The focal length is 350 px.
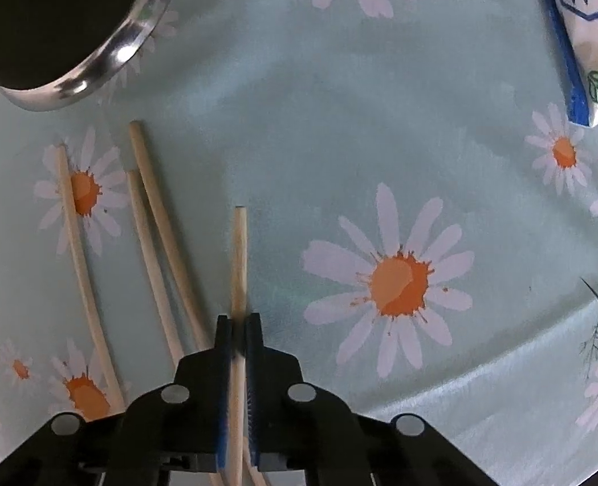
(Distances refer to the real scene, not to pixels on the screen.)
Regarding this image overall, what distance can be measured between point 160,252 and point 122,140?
4.8 cm

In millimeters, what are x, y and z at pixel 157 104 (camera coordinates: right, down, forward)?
(-53, -54, 119)

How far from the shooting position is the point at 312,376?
0.425 ft

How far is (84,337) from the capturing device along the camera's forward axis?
136 mm

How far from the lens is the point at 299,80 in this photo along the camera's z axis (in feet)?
0.377

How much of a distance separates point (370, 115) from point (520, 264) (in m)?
0.081

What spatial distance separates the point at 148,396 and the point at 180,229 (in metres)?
0.069

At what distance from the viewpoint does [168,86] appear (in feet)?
0.387

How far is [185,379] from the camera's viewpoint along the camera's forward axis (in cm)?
8.3

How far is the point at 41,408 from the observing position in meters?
0.146

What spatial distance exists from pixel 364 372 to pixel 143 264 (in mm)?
96

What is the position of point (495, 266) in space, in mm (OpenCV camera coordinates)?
(76, 9, 119)

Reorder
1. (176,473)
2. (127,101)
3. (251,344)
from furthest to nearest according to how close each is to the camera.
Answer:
(176,473)
(127,101)
(251,344)

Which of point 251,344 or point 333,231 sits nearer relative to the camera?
point 251,344

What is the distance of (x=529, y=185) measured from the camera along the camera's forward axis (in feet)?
0.372

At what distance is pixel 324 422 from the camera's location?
70mm

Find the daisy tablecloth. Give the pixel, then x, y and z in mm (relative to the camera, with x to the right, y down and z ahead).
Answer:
(353,100), at (21, -49, 115)

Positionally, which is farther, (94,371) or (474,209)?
(94,371)
